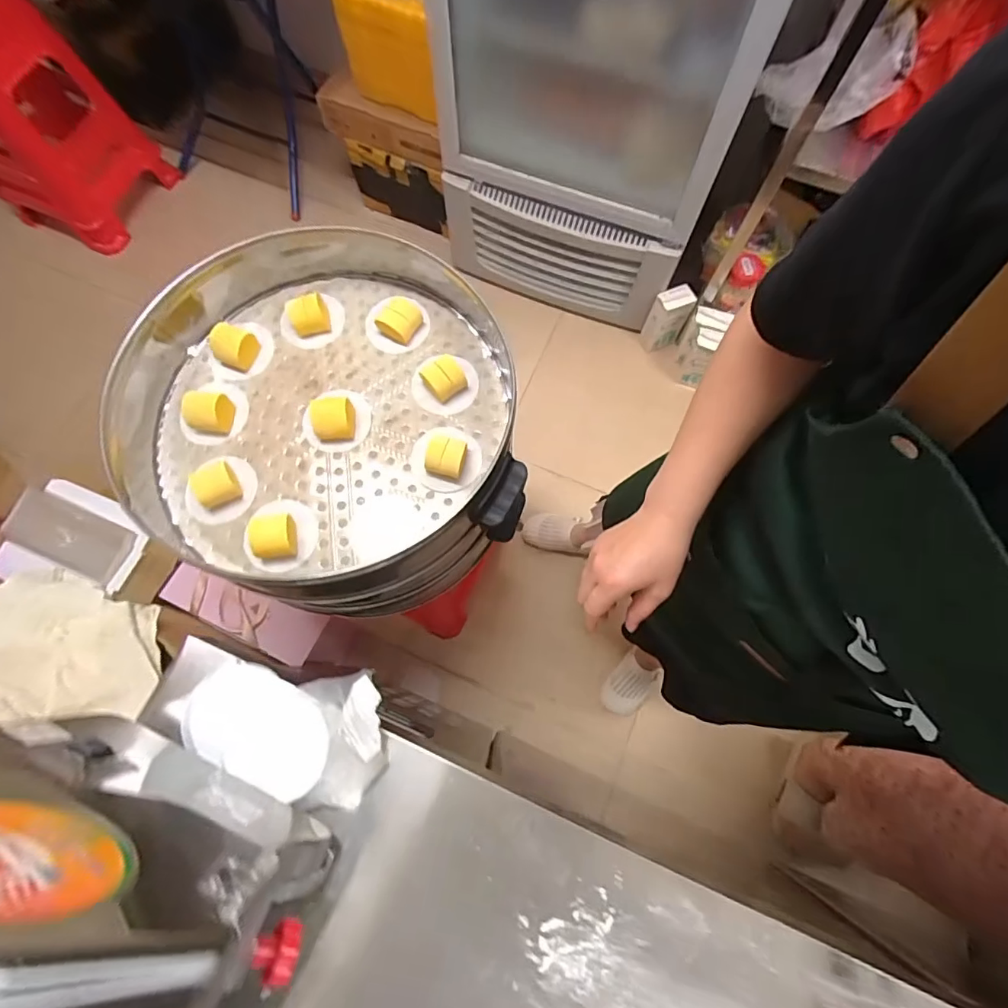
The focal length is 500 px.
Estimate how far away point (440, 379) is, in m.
0.701
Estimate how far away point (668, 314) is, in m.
1.460
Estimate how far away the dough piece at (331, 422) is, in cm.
68.8
